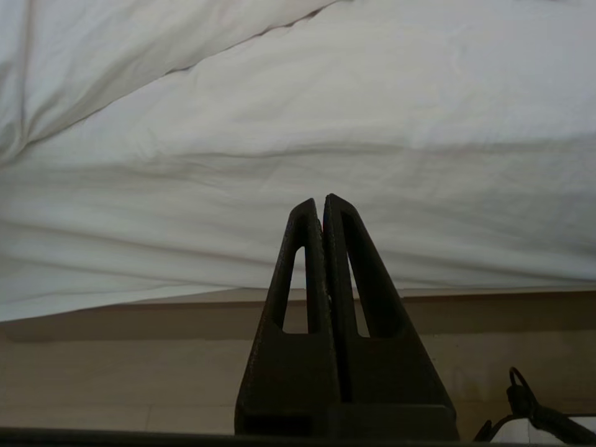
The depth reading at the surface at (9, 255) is 50 centimeters.
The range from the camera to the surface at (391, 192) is 41 centimeters.
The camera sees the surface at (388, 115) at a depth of 39 centimeters.
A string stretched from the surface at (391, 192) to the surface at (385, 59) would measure 13 centimeters.
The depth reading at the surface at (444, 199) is 42 centimeters.
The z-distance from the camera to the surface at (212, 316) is 85 centimeters.
